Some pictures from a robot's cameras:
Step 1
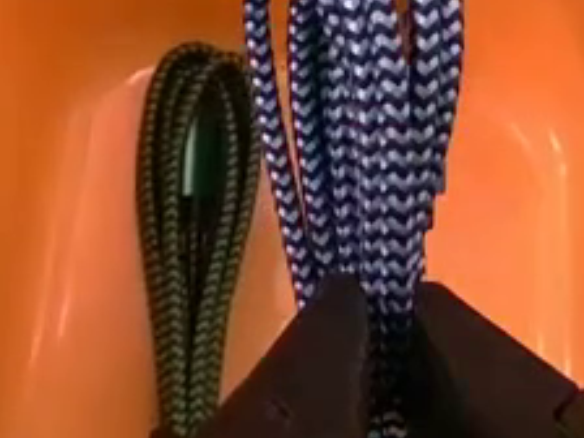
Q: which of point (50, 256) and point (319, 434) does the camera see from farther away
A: Seen from the camera, of point (50, 256) and point (319, 434) the further one is point (50, 256).
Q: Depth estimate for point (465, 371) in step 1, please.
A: The range from the camera to point (465, 371) in step 1 is 78 mm.
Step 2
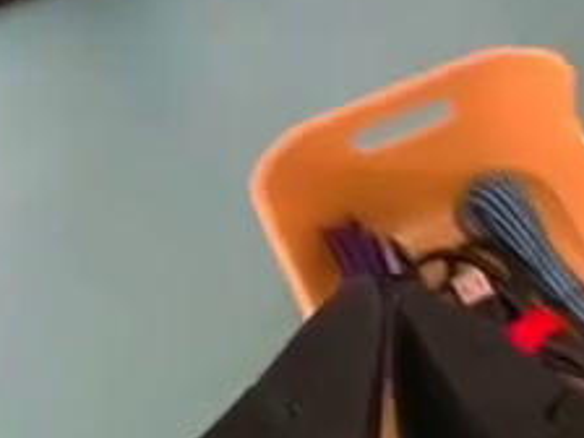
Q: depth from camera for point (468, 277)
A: Point (468, 277) is at a depth of 406 mm.
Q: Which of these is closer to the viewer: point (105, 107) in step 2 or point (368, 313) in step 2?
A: Of point (368, 313) in step 2 and point (105, 107) in step 2, the one nearer the lens is point (368, 313) in step 2.
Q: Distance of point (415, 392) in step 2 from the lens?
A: Relative to the camera, point (415, 392) in step 2 sits at a depth of 90 mm.
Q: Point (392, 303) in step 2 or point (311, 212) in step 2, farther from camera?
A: Given point (392, 303) in step 2 and point (311, 212) in step 2, the farther one from the lens is point (311, 212) in step 2.
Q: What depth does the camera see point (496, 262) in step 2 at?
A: From the lens, point (496, 262) in step 2 is about 411 mm away.
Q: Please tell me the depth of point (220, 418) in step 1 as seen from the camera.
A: Point (220, 418) in step 1 has a depth from the camera of 69 mm.
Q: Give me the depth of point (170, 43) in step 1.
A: Point (170, 43) in step 1 appears at a camera distance of 196 mm.
